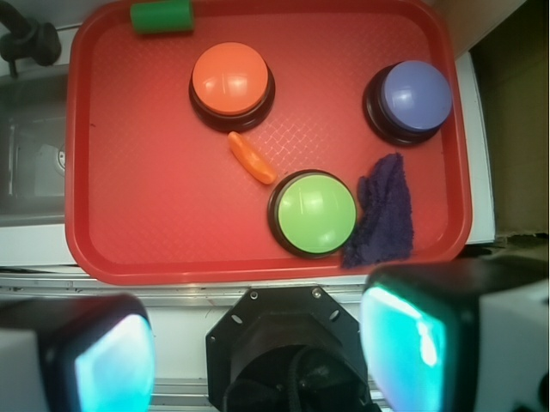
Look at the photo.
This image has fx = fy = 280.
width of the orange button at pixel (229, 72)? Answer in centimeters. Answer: 6.8 cm
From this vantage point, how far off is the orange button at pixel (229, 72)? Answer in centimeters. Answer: 25.4 cm
